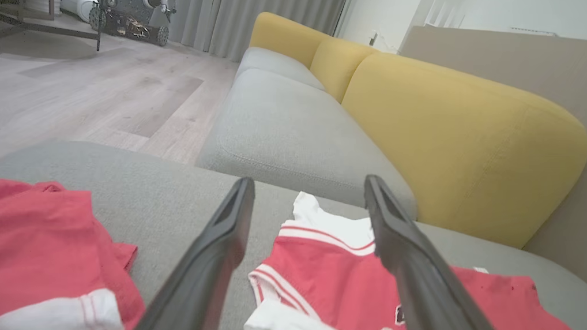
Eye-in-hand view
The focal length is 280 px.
Can you tell if point (377, 205) is closer to the camera than point (401, 6)? Yes or no?
=> yes
What is the true 3D distance from point (374, 19) to the jersey at (330, 299)?
=> The actual distance between point (374, 19) and the jersey at (330, 299) is close to 8.2ft.
Depth ordering question: the jersey at (330, 299) in front of point (316, 231) relative to the camera? Yes or no?
=> yes
Tell me the distance between the camera and point (374, 19).
=> The distance from the camera to point (374, 19) is 7.5ft.
What depth would a depth sensor at the camera report for point (176, 66)?
=> Measured from the camera, point (176, 66) is 7.8ft away.
